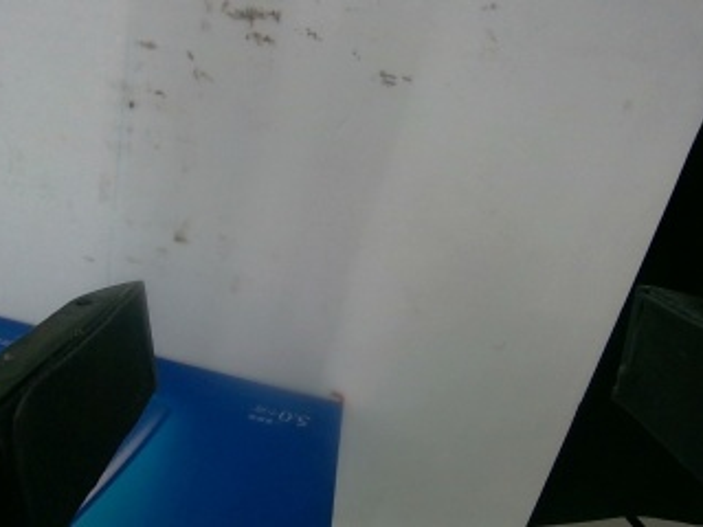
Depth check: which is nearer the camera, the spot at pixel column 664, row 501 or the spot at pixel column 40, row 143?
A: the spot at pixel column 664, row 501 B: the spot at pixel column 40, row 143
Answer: B
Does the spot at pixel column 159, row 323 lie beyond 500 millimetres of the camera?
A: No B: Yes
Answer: A
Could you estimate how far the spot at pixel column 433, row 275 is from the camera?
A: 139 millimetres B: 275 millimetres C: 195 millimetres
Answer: B
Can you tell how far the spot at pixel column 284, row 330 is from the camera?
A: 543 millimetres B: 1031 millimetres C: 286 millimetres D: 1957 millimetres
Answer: C
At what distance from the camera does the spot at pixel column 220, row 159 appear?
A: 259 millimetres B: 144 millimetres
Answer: A
